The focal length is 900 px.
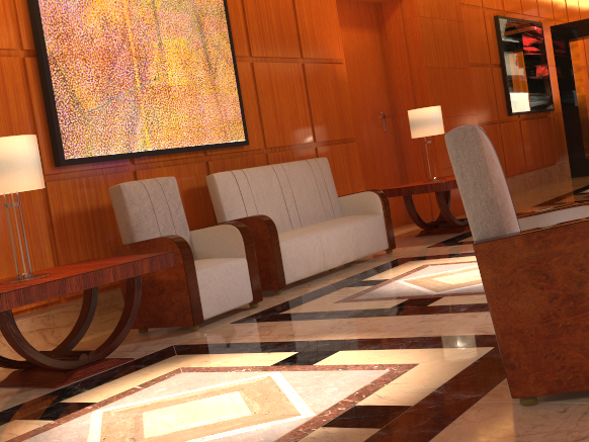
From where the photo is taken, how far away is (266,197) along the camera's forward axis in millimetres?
7170

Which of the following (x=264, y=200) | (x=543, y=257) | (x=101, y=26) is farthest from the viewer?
(x=264, y=200)

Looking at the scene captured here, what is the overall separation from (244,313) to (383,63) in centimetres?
534

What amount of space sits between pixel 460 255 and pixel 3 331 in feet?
12.3

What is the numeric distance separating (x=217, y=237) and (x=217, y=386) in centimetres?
217

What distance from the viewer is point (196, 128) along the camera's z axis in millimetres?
7010

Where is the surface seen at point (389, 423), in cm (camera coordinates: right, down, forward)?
(32, 69, 306)

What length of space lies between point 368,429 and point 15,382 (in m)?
2.49

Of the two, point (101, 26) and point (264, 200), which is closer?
point (101, 26)

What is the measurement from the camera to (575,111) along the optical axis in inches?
556

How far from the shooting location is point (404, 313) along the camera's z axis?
501 centimetres

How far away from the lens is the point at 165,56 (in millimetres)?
6795

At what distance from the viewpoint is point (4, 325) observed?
4.47m

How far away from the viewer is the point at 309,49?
28.0ft

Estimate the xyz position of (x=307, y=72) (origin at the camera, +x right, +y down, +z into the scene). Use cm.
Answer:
(12, -141, 845)

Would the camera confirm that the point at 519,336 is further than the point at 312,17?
No

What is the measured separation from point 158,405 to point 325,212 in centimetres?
407

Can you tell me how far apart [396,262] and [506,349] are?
14.3 ft

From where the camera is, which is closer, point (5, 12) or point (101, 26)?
point (5, 12)

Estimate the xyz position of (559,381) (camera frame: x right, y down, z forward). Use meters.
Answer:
(0.87, 0.53, 2.89)

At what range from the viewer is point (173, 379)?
4.32m

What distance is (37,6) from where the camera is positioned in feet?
19.2

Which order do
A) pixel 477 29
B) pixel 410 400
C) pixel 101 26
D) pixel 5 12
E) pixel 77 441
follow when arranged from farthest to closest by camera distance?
1. pixel 477 29
2. pixel 101 26
3. pixel 5 12
4. pixel 77 441
5. pixel 410 400
